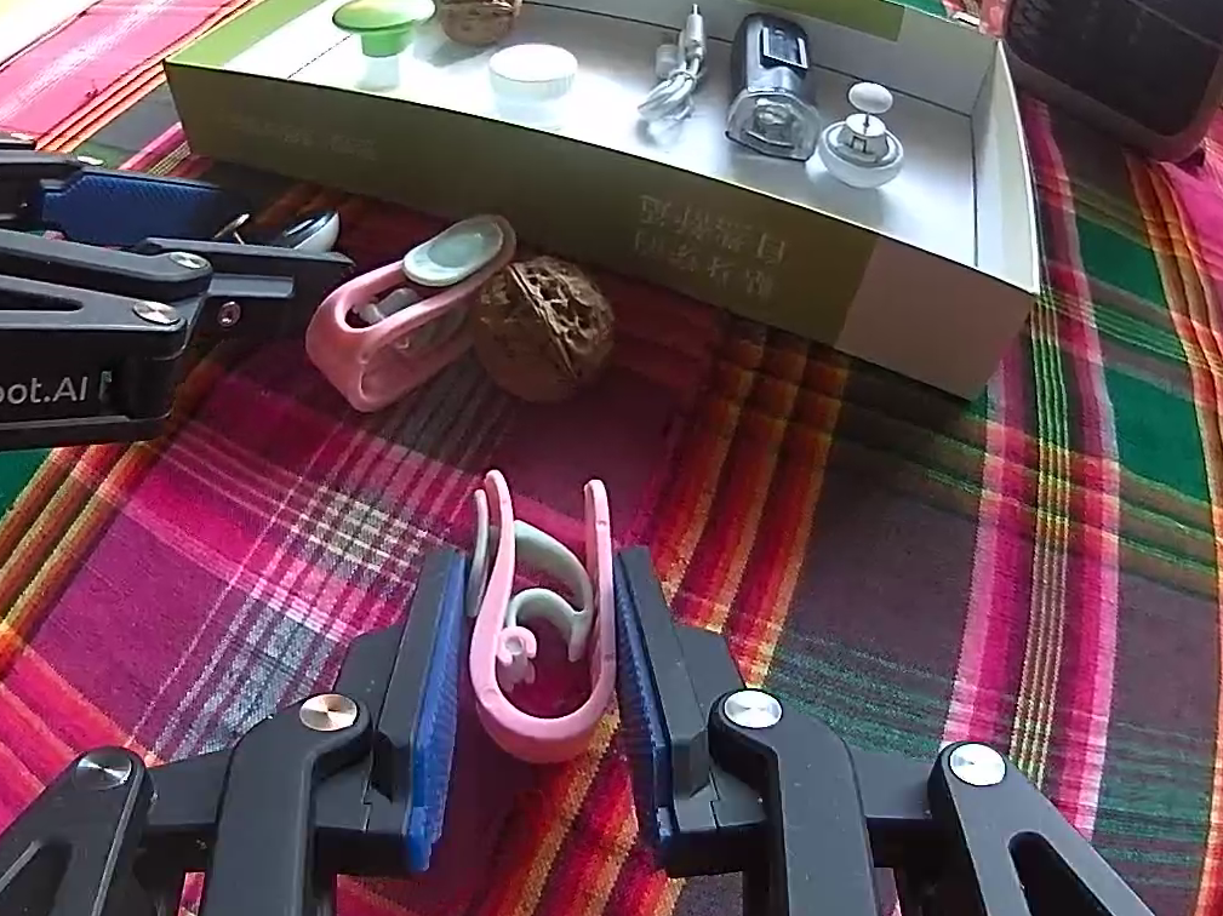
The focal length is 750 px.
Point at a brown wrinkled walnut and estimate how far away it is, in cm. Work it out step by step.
Pixel: (544, 326)
Edges: (490, 278), (592, 379)
Size in pixels = √((592 - 490)² + (379 - 278)²) = 144 px
Actual size ≈ 2.9 cm
Depth = focal length × actual size / size in pixels = 750 × 2.9 / 144 = 15.1 cm
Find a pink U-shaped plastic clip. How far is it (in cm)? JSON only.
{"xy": [369, 359], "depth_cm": 14.2}
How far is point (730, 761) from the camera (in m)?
0.07
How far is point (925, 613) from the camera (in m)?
0.12
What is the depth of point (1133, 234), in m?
0.20
